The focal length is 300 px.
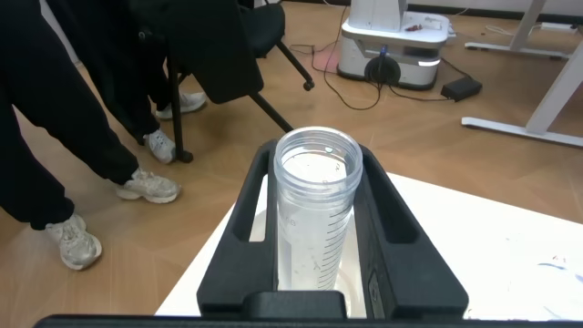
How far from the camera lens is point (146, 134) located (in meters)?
1.336

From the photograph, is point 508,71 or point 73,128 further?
point 508,71

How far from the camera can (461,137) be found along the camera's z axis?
1.379m

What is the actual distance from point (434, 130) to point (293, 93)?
2.538 feet

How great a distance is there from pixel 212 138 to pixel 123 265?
681mm

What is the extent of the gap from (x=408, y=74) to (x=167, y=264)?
1.511 metres

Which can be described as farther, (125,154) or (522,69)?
(522,69)

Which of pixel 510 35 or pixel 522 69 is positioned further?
pixel 510 35

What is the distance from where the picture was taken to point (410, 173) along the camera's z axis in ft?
4.032

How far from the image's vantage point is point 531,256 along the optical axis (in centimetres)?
23.0

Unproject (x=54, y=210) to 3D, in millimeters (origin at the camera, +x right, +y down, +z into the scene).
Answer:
(-777, 158, 977)

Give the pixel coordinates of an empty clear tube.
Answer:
[313,219]

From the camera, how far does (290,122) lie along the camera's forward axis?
1.517 meters

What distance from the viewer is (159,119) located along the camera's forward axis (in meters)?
1.590

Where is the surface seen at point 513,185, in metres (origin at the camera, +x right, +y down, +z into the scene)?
(0.903, 0.089, 1.160)

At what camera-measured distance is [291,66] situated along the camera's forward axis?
1946 mm

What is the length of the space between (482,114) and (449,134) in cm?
27.2

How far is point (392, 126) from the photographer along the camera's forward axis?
4.789 ft
